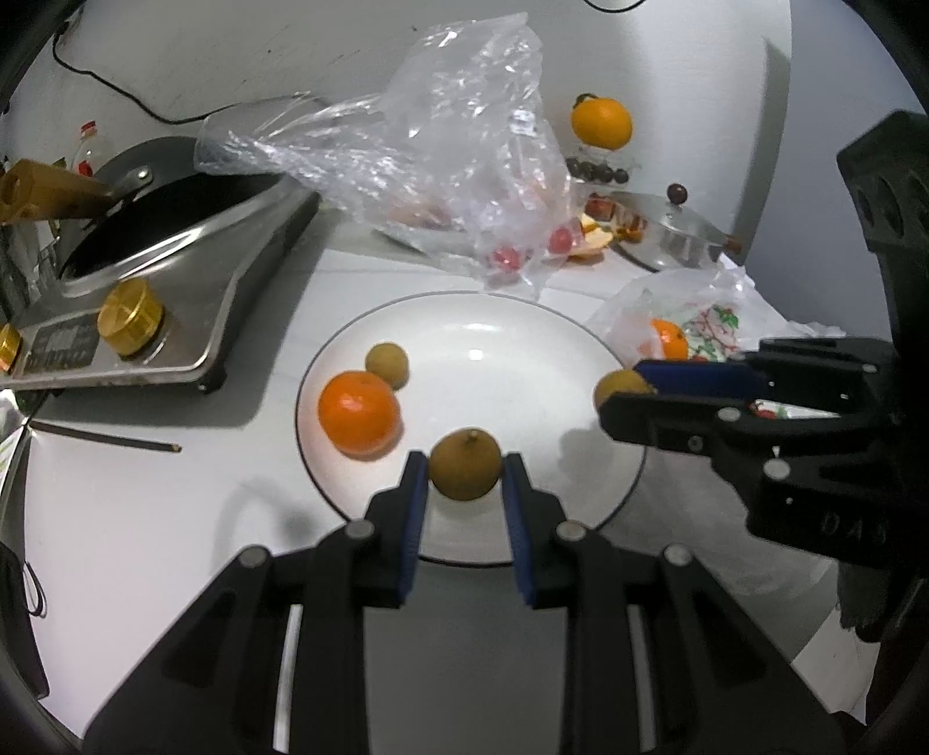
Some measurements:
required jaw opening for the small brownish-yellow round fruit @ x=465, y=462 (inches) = 1.0
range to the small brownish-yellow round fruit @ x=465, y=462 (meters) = 0.112
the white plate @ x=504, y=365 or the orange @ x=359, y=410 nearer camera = orange
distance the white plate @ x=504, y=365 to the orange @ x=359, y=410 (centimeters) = 10.5
